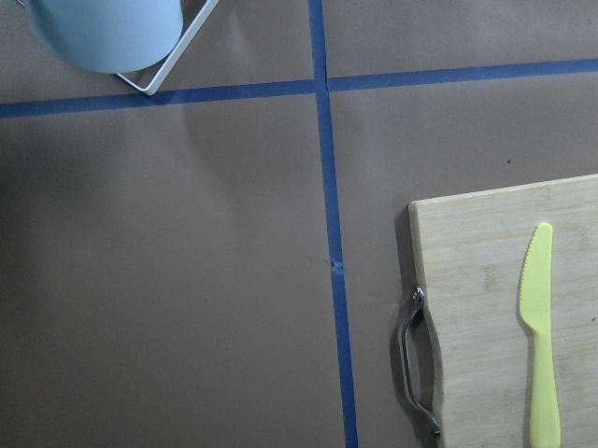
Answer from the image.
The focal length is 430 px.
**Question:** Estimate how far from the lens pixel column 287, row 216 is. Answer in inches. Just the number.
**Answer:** 12.4

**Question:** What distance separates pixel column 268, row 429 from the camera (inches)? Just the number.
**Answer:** 12.7

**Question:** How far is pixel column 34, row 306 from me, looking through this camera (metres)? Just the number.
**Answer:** 0.305

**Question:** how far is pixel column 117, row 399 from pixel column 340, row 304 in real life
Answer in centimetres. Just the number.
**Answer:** 17.5

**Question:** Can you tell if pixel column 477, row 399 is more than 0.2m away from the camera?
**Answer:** Yep

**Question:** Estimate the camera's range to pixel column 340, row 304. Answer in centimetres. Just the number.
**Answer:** 32.1

